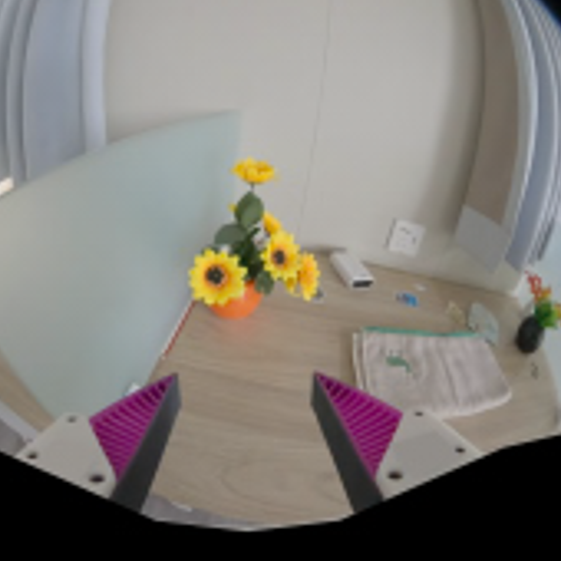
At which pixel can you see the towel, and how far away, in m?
(430, 367), 0.462 m

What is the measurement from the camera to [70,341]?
18.9 centimetres

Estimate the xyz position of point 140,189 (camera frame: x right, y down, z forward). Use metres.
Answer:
(-0.142, -0.093, 0.260)

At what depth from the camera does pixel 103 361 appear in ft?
0.809

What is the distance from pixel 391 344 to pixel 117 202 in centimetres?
48.3

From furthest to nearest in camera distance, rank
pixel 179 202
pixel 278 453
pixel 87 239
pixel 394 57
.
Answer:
pixel 394 57 > pixel 179 202 > pixel 278 453 > pixel 87 239

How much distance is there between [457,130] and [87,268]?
0.742 m

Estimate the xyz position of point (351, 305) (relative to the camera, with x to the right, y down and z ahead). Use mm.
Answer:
(150, 52, 596)

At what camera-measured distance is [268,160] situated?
616 millimetres

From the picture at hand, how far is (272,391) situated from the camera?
0.409 m

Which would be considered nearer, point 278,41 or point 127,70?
point 278,41

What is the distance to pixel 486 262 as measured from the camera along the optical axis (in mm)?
517

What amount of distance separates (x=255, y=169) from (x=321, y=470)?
40.5 cm

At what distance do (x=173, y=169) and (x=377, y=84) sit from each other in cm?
47.3

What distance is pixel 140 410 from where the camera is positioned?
10.7 centimetres

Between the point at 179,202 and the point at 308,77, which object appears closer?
the point at 179,202

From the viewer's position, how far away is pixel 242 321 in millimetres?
512

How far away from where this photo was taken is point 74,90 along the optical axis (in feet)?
1.392
